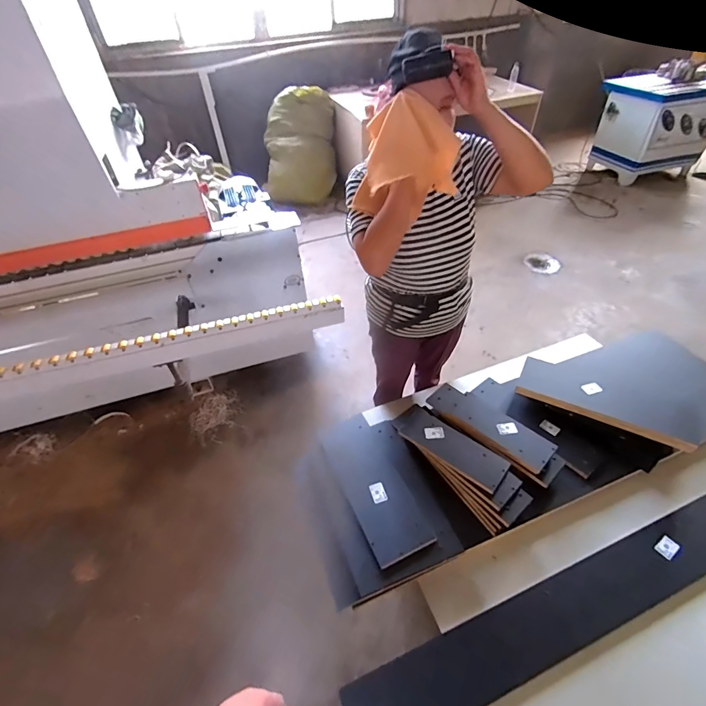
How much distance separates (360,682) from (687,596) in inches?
37.02

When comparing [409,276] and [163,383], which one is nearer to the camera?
[409,276]

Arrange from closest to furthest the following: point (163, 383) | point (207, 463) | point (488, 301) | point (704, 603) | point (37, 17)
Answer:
point (704, 603) < point (37, 17) < point (207, 463) < point (163, 383) < point (488, 301)

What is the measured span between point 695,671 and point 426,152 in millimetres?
1454

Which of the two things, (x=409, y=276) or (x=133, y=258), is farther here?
(x=133, y=258)

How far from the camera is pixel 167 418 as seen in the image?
2.13 meters

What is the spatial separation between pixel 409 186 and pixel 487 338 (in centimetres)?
167.0

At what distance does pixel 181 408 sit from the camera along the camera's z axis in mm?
2164

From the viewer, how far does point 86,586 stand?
5.001 ft

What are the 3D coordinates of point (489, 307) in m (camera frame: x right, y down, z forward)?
(0.931, -0.309, 2.654)

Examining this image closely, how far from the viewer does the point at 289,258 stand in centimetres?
189.1

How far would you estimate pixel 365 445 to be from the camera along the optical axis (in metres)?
1.32

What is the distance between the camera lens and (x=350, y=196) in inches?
42.69

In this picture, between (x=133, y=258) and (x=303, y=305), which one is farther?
(x=133, y=258)

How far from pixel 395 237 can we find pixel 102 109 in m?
1.50

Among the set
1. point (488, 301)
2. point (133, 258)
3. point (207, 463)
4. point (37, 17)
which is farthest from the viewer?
point (488, 301)

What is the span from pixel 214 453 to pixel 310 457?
867 millimetres

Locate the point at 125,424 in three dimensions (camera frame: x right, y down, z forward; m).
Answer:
(-1.232, 0.387, 2.111)

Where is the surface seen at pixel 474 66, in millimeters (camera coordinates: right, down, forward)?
(272, -639, 870)

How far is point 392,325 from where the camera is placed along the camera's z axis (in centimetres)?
128.8

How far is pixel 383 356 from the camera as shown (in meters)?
1.52

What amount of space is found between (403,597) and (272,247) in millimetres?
1490

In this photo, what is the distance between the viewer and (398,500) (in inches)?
48.56
